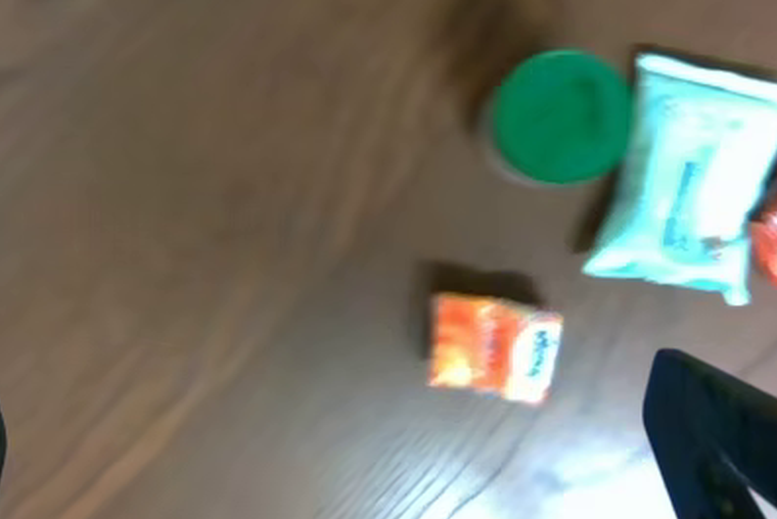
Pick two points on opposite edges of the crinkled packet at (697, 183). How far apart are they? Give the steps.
Real size ~ 12.8 cm
Endpoints: (671, 285), (726, 70)
Size in pixels = sqrt((726 - 671)**2 + (285 - 70)**2) = 222 px
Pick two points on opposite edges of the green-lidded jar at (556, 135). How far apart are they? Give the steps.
Real size ~ 6.5 cm
Endpoints: (556, 51), (556, 185)
Size in pixels = 185 - 51 = 134 px
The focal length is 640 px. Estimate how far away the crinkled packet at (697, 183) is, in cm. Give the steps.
Distance = focal length * real size / size in pixels = 640 * 12.8 / 222 = 36.9 cm
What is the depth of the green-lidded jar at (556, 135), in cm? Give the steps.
Distance = focal length * real size / size in pixels = 640 * 6.5 / 134 = 31.0 cm
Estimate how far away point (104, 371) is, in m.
0.442
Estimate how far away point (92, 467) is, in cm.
44.3
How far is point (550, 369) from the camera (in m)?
0.372
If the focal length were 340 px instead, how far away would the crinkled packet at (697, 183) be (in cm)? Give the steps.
Distance = focal length * real size / size in pixels = 340 * 12.8 / 222 = 19.6 cm
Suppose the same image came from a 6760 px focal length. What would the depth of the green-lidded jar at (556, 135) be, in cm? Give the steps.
Distance = focal length * real size / size in pixels = 6760 * 6.5 / 134 = 327.9 cm
